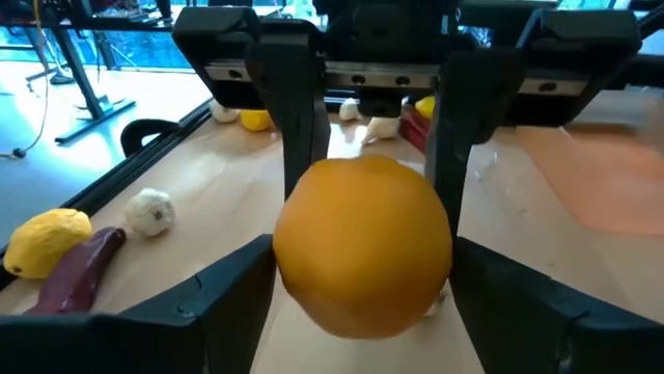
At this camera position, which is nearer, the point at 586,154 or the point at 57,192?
the point at 586,154

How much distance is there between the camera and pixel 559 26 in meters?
0.12

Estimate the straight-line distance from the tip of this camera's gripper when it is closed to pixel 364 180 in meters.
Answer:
0.03

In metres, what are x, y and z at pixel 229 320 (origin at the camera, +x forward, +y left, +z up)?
(0.070, 0.022, -0.027)

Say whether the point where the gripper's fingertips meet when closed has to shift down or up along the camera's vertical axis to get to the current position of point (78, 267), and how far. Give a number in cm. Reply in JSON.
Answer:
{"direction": "down", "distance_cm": 4.3}

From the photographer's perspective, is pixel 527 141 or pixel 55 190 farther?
pixel 55 190

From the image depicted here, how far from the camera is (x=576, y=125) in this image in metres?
0.53

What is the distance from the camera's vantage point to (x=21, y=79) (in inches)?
126.49

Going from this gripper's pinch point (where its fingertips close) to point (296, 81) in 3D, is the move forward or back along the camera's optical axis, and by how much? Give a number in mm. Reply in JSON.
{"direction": "forward", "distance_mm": 25}

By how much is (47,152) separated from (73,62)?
0.69 metres

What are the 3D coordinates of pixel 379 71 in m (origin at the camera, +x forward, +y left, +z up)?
(0.151, -0.020, 0.053)

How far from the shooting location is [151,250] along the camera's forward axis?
0.32 metres

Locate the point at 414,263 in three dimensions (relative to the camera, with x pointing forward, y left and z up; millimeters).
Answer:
(89, -21, -19)

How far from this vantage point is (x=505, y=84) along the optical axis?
4.84 inches

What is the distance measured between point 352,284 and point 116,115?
3245mm

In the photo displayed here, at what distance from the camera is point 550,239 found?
33.4cm

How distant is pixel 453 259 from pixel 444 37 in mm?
95

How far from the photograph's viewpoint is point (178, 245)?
328mm

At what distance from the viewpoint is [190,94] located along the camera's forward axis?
10.123ft

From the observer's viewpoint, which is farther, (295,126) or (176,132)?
(176,132)

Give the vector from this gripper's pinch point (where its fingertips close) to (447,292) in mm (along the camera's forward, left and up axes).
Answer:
(172, -84, -67)

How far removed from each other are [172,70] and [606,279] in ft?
13.14

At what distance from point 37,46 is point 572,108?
14.761ft

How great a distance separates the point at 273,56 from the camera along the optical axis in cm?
13.2

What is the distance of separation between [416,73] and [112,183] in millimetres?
395

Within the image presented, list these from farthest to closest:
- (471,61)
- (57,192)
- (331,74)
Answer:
(57,192)
(331,74)
(471,61)

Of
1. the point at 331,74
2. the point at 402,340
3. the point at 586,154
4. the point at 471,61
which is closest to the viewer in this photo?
the point at 471,61
